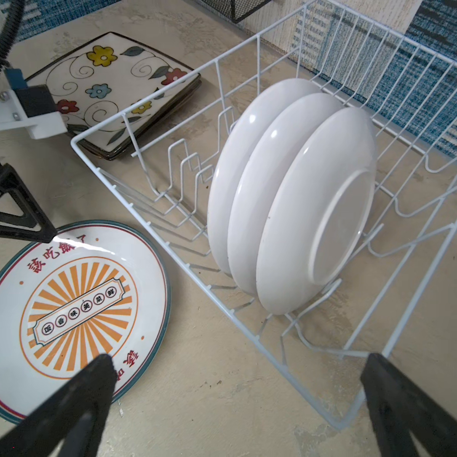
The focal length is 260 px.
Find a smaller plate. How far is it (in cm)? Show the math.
Location: (321, 206)
Opposite edges: (276, 313), (362, 110)
Apparent size = sqrt((362 - 276)**2 + (313 - 110)**2) = 220 px
Physical size ~ 18.3 cm
Depth = focal length * physical size / apparent size = 260 * 18.3 / 220 = 21.6 cm
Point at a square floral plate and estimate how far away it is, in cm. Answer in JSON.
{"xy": [112, 70], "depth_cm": 43.9}
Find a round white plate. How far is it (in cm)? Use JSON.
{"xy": [77, 300], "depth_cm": 29.5}
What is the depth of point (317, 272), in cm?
23.5
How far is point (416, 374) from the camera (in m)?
0.288
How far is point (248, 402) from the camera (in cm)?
26.8
